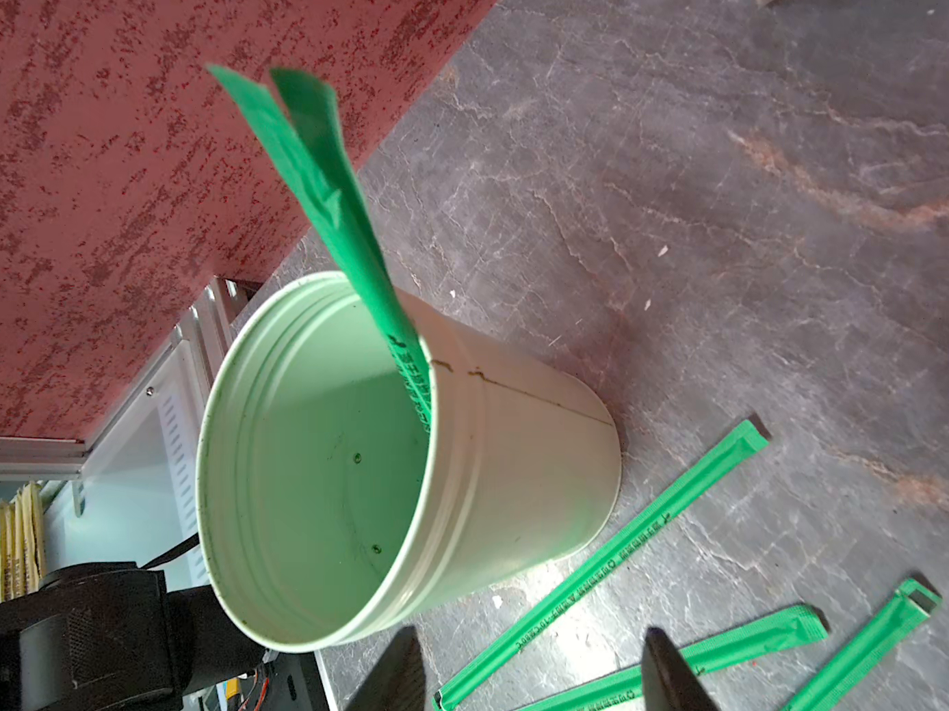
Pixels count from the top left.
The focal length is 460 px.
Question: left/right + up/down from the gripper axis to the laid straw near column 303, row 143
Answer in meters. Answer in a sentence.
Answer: Aligning the claw with the laid straw near column 303, row 143 in gripper coordinates takes 0.040 m left and 0.089 m up.

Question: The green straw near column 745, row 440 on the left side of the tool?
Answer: no

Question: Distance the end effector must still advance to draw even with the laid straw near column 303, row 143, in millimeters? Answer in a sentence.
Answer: In the gripper's forward direction, the gap from the tips to the laid straw near column 303, row 143 measures 24 mm.

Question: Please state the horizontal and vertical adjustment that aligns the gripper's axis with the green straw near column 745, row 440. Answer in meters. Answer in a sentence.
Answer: To line the gripper up with the green straw near column 745, row 440 in its own frame, it should move 0.099 m right and 0.028 m down.

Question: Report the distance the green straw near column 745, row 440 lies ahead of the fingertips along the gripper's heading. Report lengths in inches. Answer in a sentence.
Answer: Depth-wise, along the approach, the green straw near column 745, row 440 lies in front of the fingers by 5.0 in.

